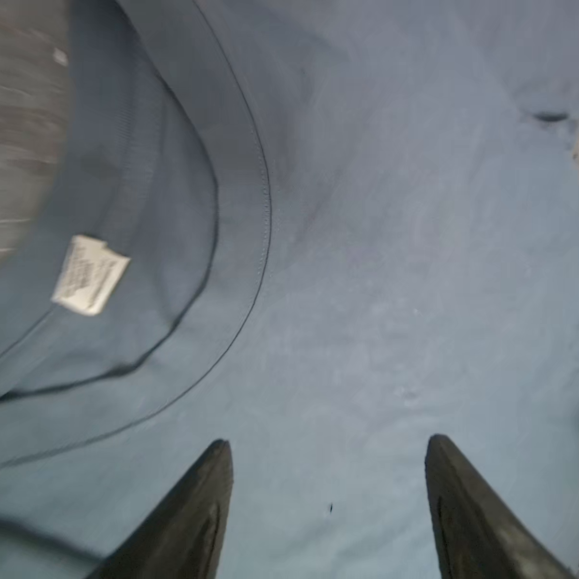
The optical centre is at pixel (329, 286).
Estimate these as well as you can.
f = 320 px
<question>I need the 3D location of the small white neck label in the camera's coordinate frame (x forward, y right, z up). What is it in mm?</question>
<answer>(131, -95, 4)</answer>
